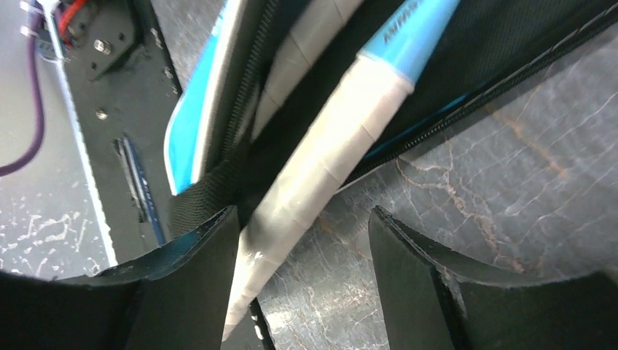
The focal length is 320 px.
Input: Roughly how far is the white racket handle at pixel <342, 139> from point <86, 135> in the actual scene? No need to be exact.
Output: Measured point to point, the white racket handle at pixel <342, 139> and point <86, 135> are 26 cm apart.
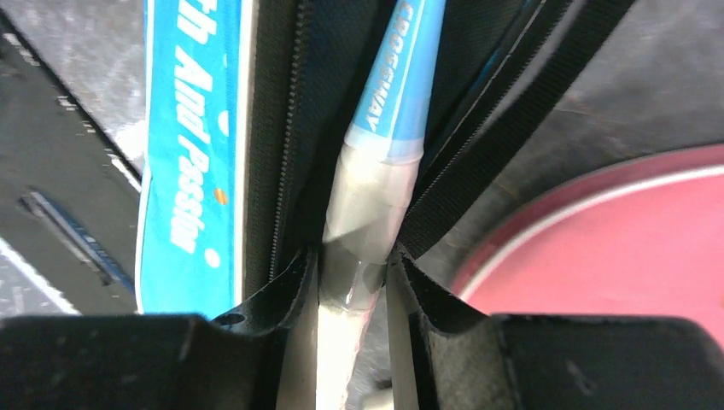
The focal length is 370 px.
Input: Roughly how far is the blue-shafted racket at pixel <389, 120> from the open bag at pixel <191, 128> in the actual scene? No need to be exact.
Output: Measured point to point, the blue-shafted racket at pixel <389, 120> and the open bag at pixel <191, 128> are 9 cm apart.
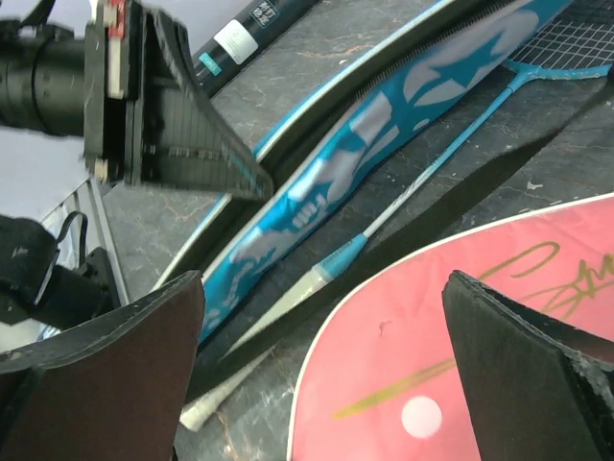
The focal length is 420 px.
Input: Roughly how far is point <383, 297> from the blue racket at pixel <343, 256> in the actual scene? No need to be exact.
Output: Measured point to point, point <383, 297> and the blue racket at pixel <343, 256> are 7 cm apart.
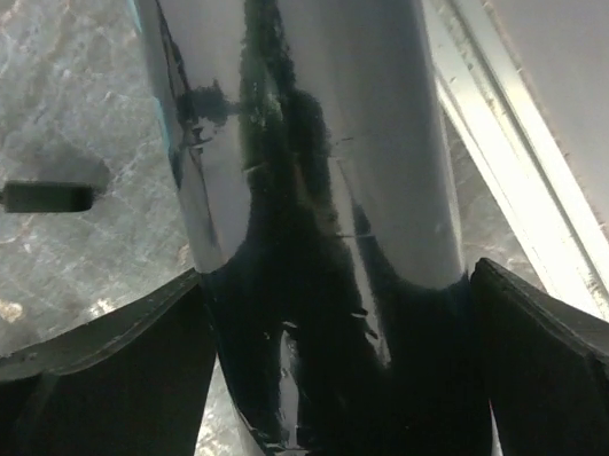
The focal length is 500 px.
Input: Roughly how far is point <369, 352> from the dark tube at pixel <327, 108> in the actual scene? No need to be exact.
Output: Measured point to point, point <369, 352> and the dark tube at pixel <327, 108> are 5 cm apart.
